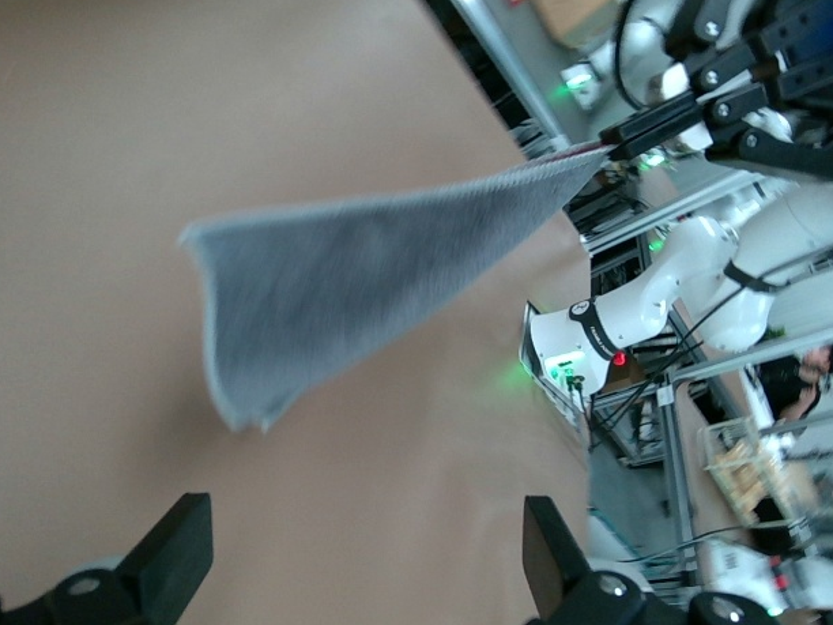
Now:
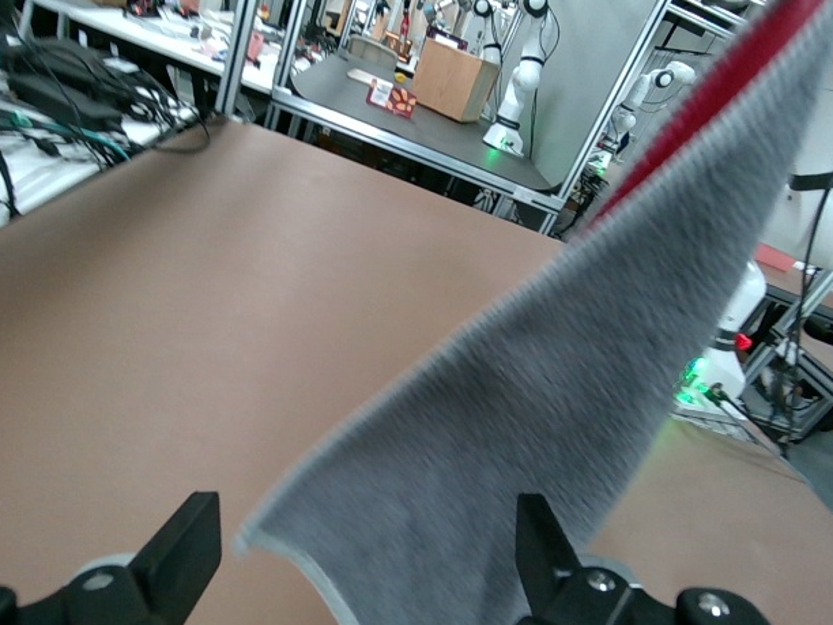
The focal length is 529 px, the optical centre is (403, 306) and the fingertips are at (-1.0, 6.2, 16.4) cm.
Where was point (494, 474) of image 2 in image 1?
[327, 289]
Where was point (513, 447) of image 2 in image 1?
[344, 278]
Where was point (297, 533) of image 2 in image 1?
[214, 256]
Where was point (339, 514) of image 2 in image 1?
[240, 260]
